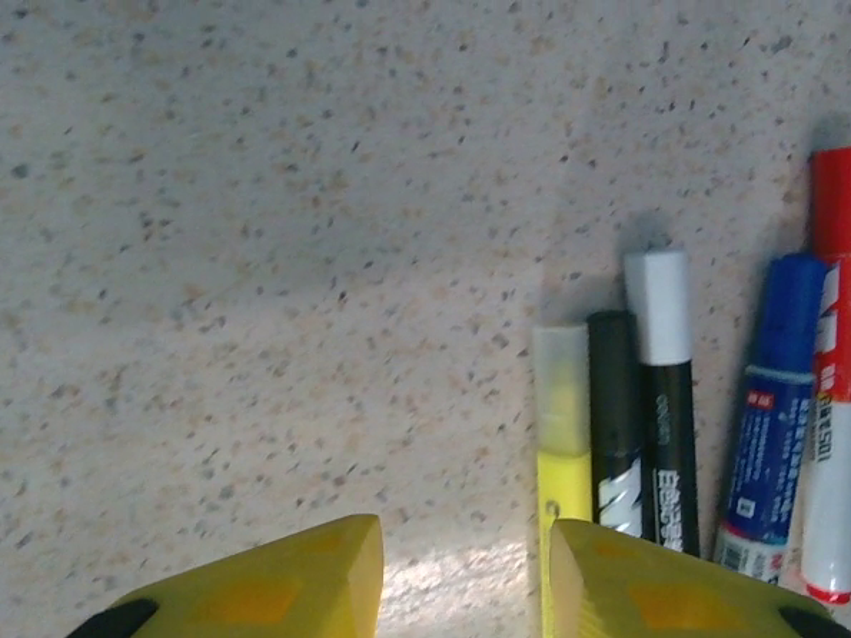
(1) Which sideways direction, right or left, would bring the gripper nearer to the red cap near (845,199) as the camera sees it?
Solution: Right.
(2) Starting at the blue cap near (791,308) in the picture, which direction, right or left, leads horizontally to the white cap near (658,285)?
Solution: Left.
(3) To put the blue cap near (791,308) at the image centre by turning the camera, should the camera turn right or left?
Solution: Right.
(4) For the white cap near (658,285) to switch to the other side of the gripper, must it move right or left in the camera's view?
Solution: Left.
